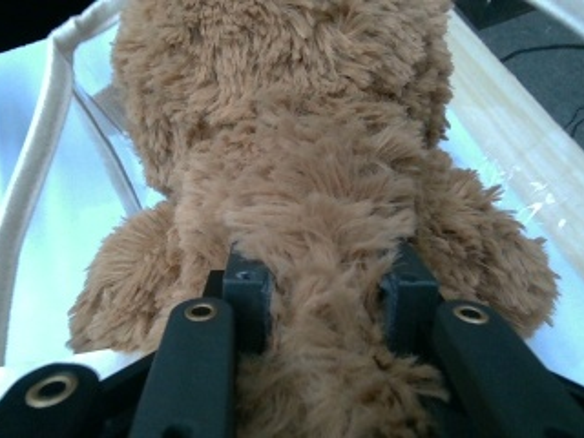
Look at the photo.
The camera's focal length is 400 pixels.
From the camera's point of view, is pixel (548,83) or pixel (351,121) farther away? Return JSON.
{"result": "pixel (548,83)"}
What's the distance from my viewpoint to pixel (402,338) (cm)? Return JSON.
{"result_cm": 7.8}
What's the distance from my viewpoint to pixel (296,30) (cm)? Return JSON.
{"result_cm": 11.4}
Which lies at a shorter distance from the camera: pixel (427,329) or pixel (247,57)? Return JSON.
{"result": "pixel (427,329)"}
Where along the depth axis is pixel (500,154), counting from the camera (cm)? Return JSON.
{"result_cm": 37.1}
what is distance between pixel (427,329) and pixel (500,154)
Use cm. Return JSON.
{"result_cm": 34.6}
